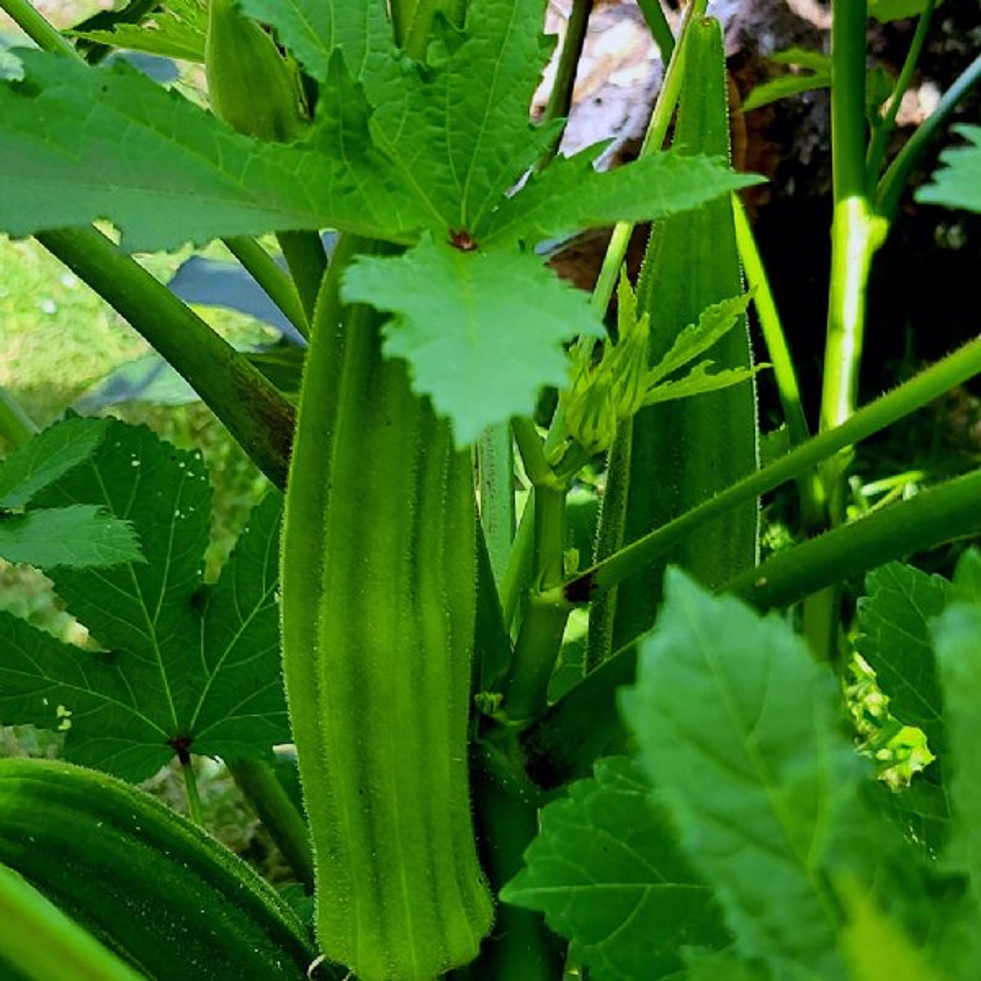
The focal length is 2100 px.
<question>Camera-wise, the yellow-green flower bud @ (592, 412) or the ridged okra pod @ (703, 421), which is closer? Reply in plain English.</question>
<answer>Comparing the yellow-green flower bud @ (592, 412) with the ridged okra pod @ (703, 421), the nearer to the camera is the yellow-green flower bud.</answer>
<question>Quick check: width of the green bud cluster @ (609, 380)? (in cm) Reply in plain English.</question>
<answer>The real width of the green bud cluster @ (609, 380) is roughly 1.8 cm.</answer>
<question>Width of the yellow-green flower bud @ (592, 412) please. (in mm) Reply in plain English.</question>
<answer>The yellow-green flower bud @ (592, 412) measures 11 mm across.</answer>
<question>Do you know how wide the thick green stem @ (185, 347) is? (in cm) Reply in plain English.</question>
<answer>A grasp on the thick green stem @ (185, 347) requires a jaw opening of about 1.2 cm.</answer>
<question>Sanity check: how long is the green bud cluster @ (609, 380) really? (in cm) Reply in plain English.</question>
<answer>Along its longest axis, the green bud cluster @ (609, 380) measures 3.9 cm.</answer>
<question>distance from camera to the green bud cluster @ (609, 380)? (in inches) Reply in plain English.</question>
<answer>The green bud cluster @ (609, 380) has a depth from the camera of 18.9 in.</answer>
